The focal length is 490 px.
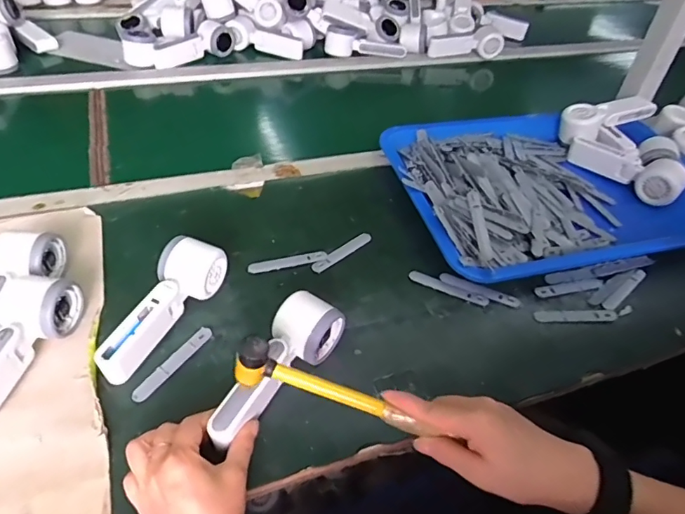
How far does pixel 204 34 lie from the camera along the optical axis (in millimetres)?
977

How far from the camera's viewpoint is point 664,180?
72.0cm

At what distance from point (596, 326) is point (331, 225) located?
339mm

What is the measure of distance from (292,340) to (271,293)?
0.106 metres

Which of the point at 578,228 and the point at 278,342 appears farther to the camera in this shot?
the point at 578,228

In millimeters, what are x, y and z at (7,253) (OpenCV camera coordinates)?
(-345, -4, 507)

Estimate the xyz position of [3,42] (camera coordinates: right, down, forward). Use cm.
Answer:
(-60.8, -38.4, 88.2)

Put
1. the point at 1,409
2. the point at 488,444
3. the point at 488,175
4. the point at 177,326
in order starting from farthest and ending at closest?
1. the point at 488,175
2. the point at 177,326
3. the point at 1,409
4. the point at 488,444

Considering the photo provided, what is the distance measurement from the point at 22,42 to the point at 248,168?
1.940 feet

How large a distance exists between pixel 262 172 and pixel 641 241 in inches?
20.99

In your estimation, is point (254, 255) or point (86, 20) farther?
point (86, 20)

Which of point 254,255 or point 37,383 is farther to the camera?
point 254,255

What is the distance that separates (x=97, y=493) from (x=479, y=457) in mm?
304

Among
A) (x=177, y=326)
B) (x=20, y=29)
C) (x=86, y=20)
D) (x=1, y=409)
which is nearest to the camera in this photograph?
(x=1, y=409)

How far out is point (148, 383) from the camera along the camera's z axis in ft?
1.543

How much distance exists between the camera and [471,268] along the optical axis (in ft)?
1.860

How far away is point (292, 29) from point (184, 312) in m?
0.753

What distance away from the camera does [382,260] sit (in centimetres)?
61.1

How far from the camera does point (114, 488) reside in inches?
15.71

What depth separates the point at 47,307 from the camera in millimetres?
466

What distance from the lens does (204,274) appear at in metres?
0.530

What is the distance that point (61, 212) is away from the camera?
24.11 inches

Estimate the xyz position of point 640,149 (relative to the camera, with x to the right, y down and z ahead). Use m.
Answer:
(0.484, -0.175, 0.801)
